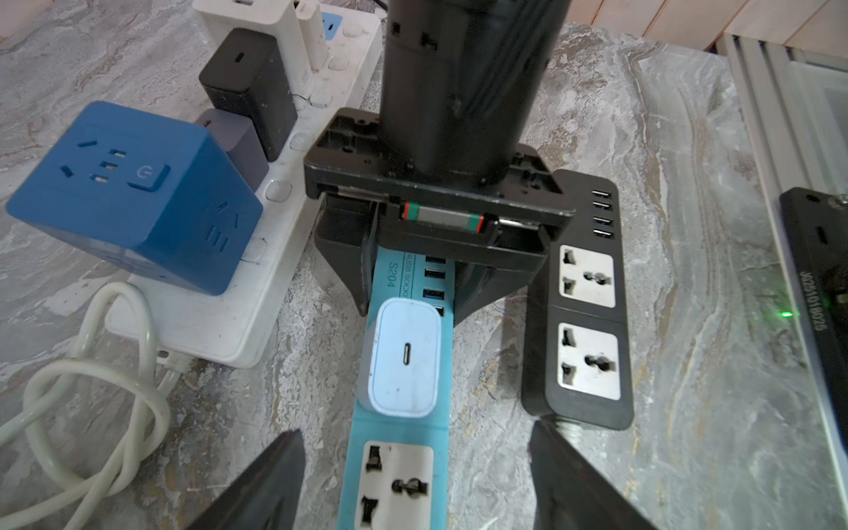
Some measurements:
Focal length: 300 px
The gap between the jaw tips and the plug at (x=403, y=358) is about 39 mm.
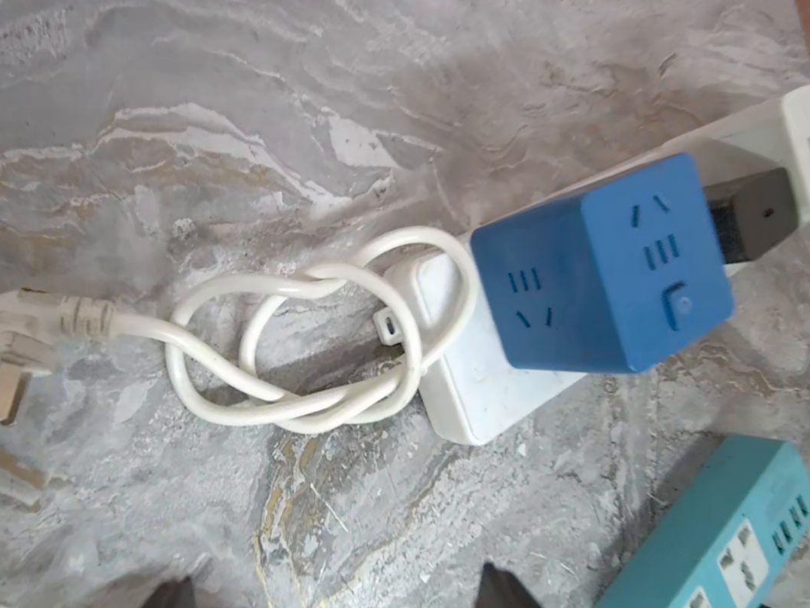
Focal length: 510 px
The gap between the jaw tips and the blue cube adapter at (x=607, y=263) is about 130 mm.
